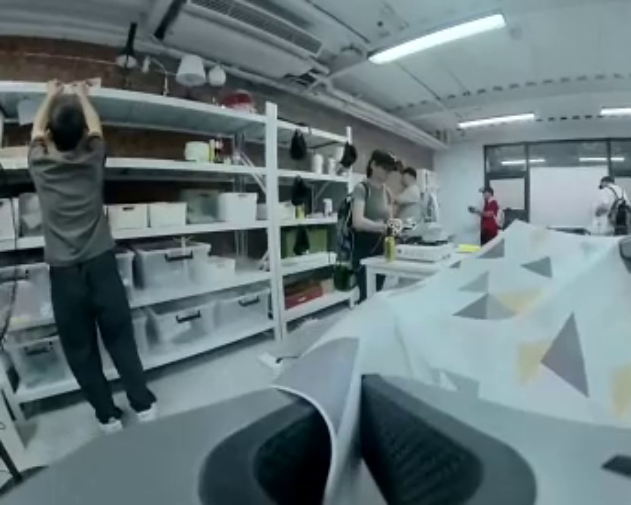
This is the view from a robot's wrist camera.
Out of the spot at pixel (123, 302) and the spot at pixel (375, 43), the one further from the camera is the spot at pixel (375, 43).
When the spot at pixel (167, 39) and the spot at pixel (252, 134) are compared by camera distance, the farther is the spot at pixel (252, 134).
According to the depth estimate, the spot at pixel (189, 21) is 1.6 m from the camera.
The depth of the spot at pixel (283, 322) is 2.4 m.
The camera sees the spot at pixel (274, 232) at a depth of 2.3 m.
